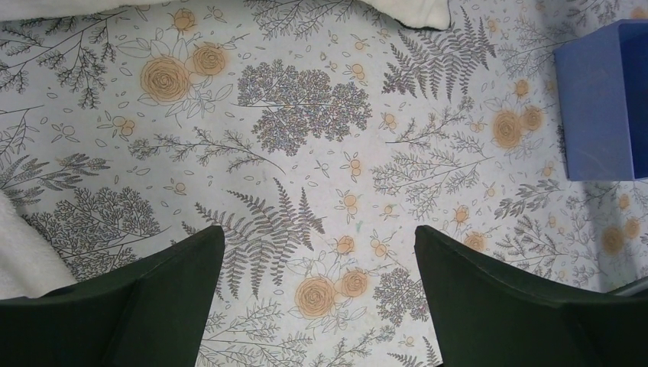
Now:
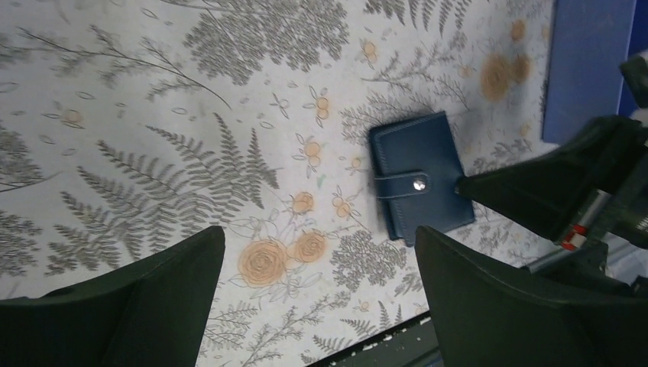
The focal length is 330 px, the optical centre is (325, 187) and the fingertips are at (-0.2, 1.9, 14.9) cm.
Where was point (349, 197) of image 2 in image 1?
[385, 239]
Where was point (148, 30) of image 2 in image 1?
[228, 125]
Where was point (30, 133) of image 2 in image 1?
[155, 200]
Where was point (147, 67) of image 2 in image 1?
[227, 150]
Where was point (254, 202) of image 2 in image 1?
[306, 245]
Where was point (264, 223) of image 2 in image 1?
[314, 262]
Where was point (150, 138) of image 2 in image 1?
[229, 198]
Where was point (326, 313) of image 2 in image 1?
[373, 346]
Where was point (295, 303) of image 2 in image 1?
[344, 334]
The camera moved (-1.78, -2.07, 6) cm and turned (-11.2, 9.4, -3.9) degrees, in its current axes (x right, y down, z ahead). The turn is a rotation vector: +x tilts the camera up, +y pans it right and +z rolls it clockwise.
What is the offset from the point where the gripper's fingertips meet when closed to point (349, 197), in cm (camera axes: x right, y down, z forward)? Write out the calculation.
Same point in image 1: (385, 239)
Lens distortion: small
Without the rotation = (385, 239) rotated by (11.2, -9.4, 3.9) degrees = (328, 176)
Parallax in x = 328 - 349 = -21 px
Pixels from centre = 328 - 325 = 3 px
Depth = (focal length * move right - pixels from centre * move ahead) / parallax = (330 * (-1.78) - 3 * 6) / (-21) = (-587.4 - 18) / (-21) = -605.4 / (-21) = 28.8 cm
Right of the camera = (x - centre x) * depth / focal length = (349 - 325) * 28.8 / 330 = 2.1 cm
Down from the camera = (y - centre y) * depth / focal length = (197 - 187) * 28.8 / 330 = 0.9 cm
Offset = (right, down, depth) - fingertips = (2.1, 0.9, 28.8) - (-0.2, 1.9, 14.9) = (2.3, -1.0, 13.9) cm
Would the fingertips close on that exact spot? no
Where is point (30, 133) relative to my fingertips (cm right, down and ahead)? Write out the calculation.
Same point in image 1: (155, 200)
Lens distortion: small
Without the rotation = (155, 200) rotated by (11.2, -9.4, 3.9) degrees = (78, 118)
Parallax in x = 78 - 30 = 48 px
Pixels from centre = 78 - 325 = -247 px
Depth = (focal length * move right - pixels from centre * move ahead) / parallax = (330 * (-1.78) - (-247) * 6) / 48 = (-587.4 - (-1482)) / 48 = 894.6 / 48 = 18.6 cm
Right of the camera: about -16.9 cm
Down from the camera: about -3.1 cm
Offset = (right, down, depth) - fingertips = (-16.9, -3.1, 18.6) - (-0.2, 1.9, 14.9) = (-16.7, -5.0, 3.7) cm
Would the fingertips close on that exact spot? no
